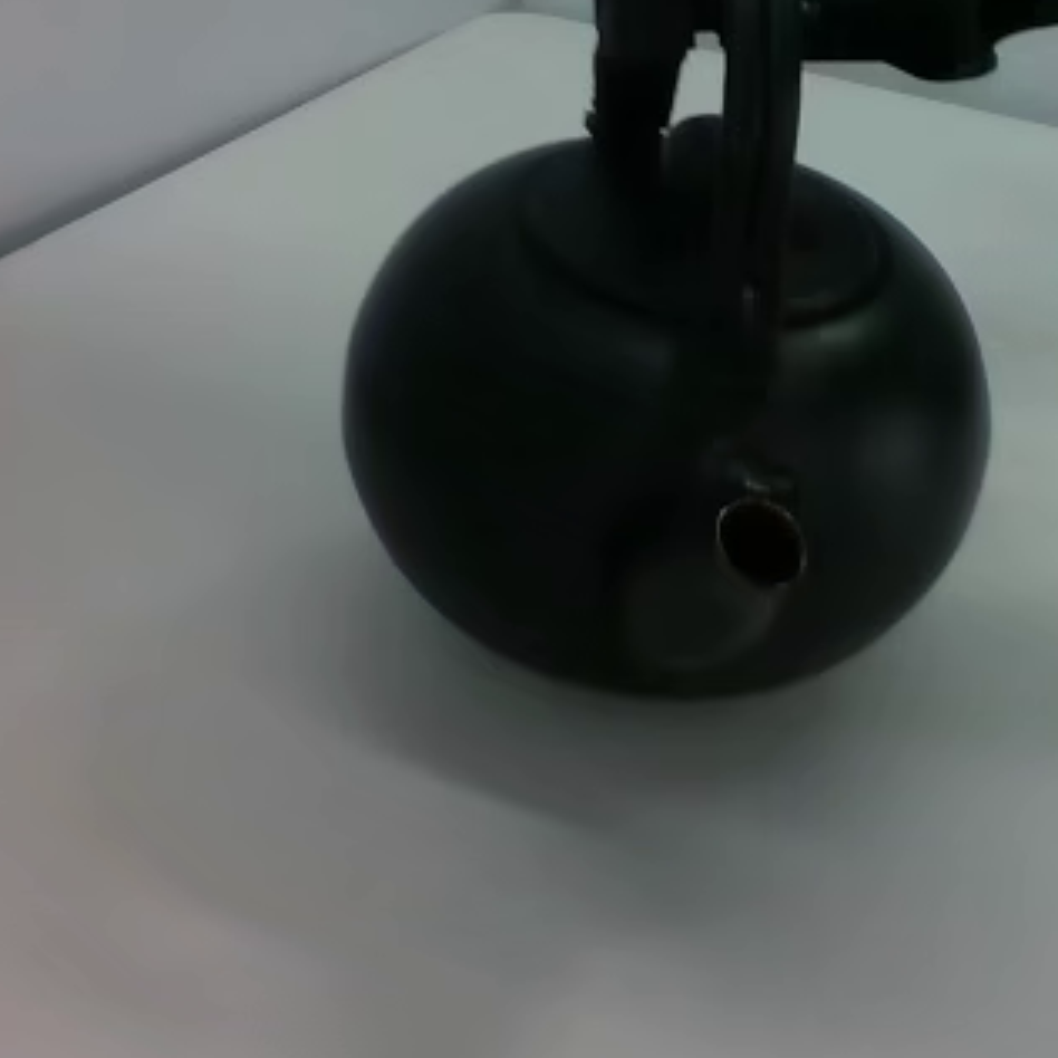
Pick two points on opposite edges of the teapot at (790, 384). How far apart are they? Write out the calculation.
True span ≈ 12.1 cm
Edges: (488, 168), (972, 515)
Span in the image = √((972 − 488)² + (515 − 168)²) = 596 px
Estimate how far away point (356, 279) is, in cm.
61.9
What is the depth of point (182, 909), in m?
0.369
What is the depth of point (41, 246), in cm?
61.7
